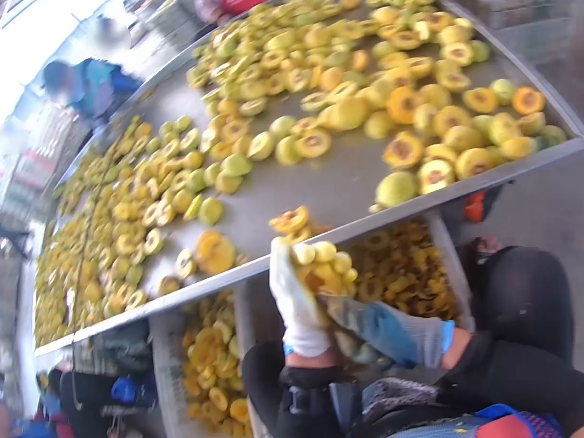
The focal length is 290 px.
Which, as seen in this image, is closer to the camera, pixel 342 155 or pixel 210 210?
pixel 342 155

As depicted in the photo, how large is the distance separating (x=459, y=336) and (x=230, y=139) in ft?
1.983

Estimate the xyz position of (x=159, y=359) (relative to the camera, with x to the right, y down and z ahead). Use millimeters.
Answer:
(-417, 402, 731)

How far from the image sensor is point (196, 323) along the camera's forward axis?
85.2 centimetres

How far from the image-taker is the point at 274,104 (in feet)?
2.254

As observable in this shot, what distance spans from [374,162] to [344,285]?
249 mm

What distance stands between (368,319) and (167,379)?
739mm

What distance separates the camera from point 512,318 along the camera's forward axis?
23.8 cm

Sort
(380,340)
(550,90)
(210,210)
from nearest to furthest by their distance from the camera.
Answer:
(380,340), (550,90), (210,210)

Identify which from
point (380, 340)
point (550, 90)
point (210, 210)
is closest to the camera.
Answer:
point (380, 340)

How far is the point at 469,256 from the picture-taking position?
2.300ft

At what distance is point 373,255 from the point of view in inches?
24.80

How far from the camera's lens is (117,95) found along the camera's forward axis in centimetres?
132.0

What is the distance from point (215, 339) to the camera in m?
0.663

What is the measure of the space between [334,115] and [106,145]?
1.166 m

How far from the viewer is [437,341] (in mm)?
256

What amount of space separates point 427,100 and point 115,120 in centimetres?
138.3

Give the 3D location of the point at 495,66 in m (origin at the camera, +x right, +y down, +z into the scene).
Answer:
(0.412, -0.342, 0.444)

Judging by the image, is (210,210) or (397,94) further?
(210,210)

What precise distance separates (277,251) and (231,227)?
28.0 cm

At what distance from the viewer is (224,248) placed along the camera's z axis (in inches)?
20.51

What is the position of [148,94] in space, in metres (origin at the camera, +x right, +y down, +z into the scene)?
(-0.698, -0.579, 1.154)

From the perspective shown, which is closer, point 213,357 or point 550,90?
point 550,90
